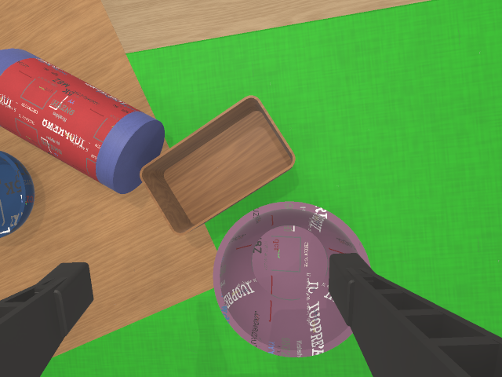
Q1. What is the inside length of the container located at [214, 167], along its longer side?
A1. 101 millimeters

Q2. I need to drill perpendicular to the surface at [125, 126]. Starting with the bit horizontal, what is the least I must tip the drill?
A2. 55 degrees

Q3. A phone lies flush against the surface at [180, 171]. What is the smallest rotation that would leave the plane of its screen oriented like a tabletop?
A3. 0 degrees

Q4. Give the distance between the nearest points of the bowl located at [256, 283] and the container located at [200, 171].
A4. 11 millimeters

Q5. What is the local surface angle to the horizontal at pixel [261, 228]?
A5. 59 degrees

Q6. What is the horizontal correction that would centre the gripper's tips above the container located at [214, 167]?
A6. 50 millimeters

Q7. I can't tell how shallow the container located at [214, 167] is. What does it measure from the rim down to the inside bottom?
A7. 43 millimeters

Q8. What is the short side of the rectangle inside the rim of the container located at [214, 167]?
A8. 56 millimeters

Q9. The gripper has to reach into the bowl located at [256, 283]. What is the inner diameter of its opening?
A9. 97 millimeters

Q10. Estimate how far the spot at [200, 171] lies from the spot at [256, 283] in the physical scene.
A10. 105 millimeters

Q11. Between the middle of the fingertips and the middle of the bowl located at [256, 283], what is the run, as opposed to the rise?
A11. 44 millimeters

